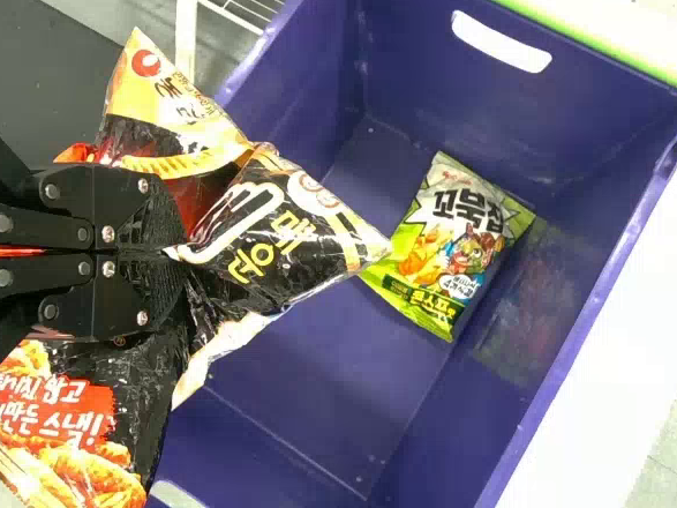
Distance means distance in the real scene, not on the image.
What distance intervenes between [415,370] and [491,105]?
20.3 centimetres

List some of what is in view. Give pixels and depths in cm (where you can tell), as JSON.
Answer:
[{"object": "purple crate", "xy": [421, 72], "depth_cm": 31.3}, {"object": "black snack bag", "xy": [268, 232]}, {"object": "green-and-white snack bag", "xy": [456, 244], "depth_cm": 34.7}]

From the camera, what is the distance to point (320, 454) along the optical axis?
1.145 feet

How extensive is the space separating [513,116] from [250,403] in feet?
0.934

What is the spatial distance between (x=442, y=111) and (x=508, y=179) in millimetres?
76

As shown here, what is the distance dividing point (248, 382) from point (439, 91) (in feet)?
0.863

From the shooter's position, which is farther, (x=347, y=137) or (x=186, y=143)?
(x=347, y=137)

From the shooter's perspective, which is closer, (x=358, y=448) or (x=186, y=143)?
(x=186, y=143)

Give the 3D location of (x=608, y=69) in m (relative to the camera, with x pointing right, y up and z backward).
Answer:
(0.137, 0.094, -0.228)

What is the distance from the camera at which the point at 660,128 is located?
227 mm

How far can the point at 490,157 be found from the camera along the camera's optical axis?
0.345 meters

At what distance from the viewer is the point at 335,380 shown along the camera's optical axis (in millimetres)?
359

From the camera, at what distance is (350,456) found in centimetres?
34.8

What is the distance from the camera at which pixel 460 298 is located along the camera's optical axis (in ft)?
1.141

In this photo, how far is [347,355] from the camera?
362mm

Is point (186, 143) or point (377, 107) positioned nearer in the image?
point (186, 143)

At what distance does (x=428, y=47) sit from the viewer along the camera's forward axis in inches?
11.35

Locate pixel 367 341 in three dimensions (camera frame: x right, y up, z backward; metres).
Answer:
(0.023, -0.070, -0.364)
